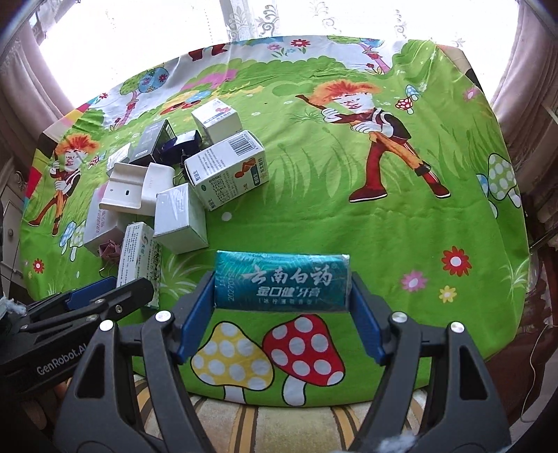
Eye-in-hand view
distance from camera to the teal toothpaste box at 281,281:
10 cm
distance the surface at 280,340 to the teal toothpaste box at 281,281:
7 cm
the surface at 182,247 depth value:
17 cm
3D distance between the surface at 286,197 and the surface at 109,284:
18 cm
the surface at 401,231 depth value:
16 cm
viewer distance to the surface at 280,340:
13 cm
